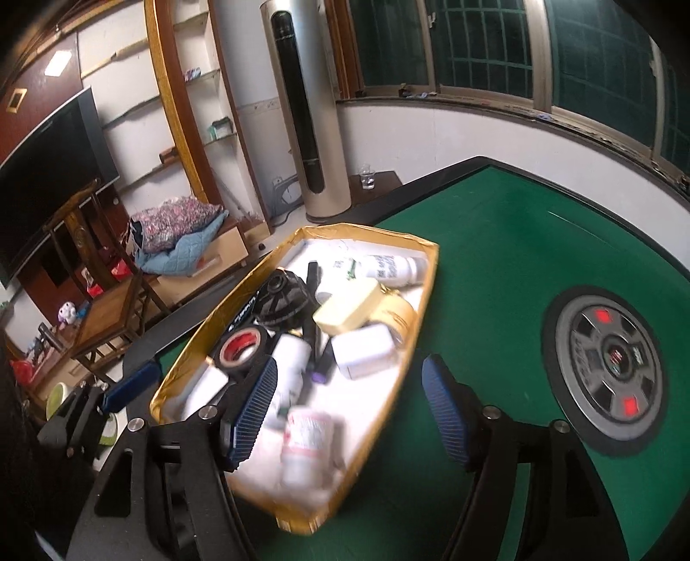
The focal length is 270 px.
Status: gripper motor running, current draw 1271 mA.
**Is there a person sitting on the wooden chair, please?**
No, nobody is sitting on the wooden chair.

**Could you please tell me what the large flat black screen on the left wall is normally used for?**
Watching programmes or videos

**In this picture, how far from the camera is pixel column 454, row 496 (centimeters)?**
13.9 cm

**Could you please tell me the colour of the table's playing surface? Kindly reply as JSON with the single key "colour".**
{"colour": "green"}

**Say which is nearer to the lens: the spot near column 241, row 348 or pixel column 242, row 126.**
the spot near column 241, row 348

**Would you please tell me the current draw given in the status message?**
The current draw given is 1271 mA.

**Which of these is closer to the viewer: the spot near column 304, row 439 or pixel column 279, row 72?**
the spot near column 304, row 439

